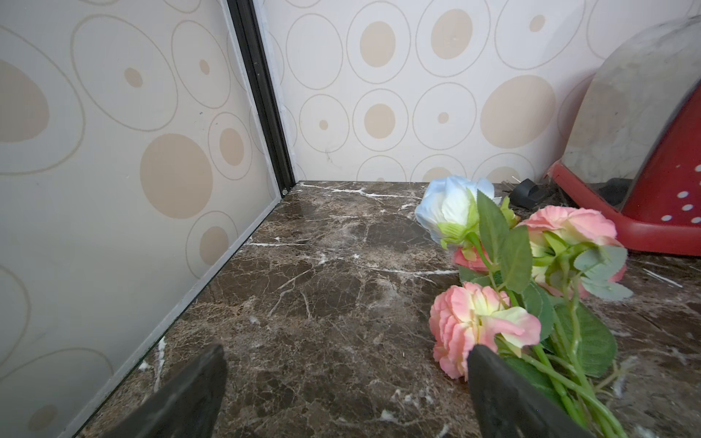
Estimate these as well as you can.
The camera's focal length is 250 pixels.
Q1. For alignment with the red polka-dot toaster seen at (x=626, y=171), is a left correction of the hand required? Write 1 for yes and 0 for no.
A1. 0

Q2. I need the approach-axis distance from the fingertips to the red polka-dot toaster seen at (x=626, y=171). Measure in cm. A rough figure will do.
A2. Roughly 19cm.

